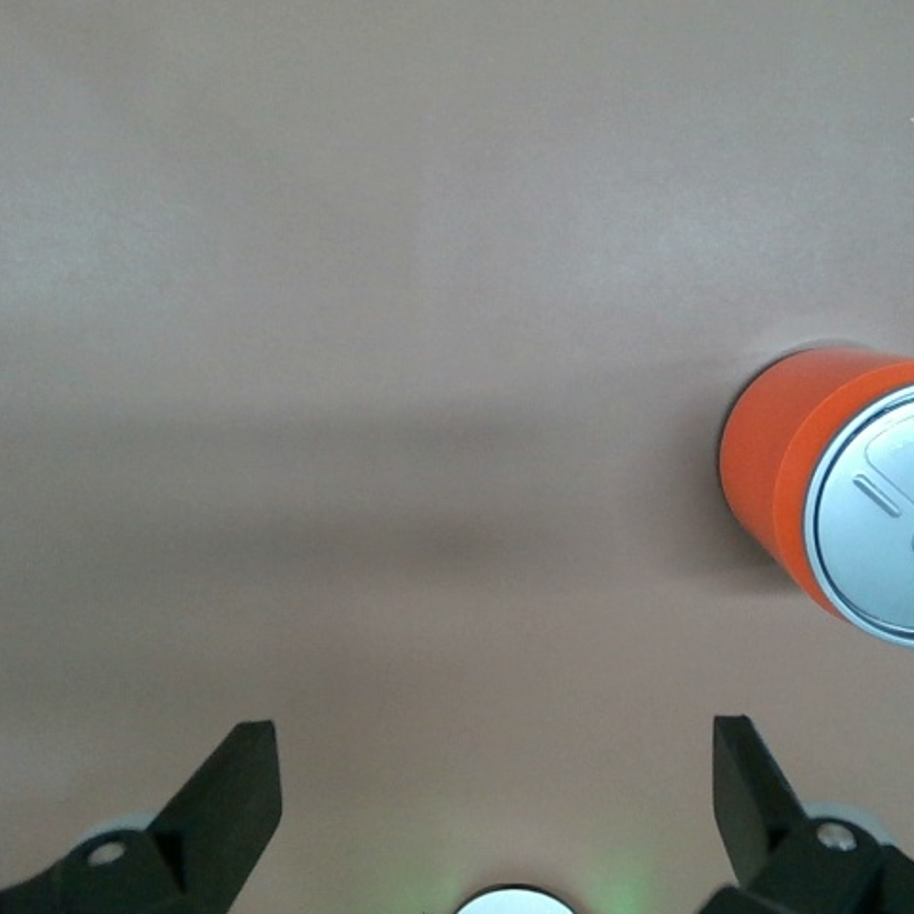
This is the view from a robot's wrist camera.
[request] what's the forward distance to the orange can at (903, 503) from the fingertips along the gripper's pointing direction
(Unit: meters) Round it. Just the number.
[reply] 0.27
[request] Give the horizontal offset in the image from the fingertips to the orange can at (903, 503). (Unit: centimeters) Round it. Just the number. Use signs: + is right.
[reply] +22
